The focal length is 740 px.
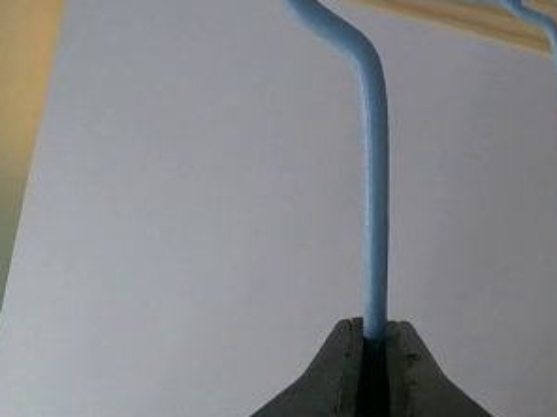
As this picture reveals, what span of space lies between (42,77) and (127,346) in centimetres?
32.4

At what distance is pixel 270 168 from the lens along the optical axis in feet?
2.724

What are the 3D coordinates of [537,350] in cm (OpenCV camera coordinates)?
(29.7, 16.5, 81.6)

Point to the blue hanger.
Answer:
[373,136]

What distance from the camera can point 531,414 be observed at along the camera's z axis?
2.702ft

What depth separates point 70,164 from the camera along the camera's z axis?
864 mm

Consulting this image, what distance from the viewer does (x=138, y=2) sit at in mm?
836

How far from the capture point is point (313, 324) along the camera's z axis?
33.05 inches

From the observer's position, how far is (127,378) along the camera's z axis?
2.885 feet

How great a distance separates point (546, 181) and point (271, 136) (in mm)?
311

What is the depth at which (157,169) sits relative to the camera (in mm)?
849

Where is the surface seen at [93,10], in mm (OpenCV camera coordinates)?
(-200, -217, 844)

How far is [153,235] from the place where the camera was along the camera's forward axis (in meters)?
0.857

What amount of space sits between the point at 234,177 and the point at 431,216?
225mm

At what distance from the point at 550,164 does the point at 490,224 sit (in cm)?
9.5
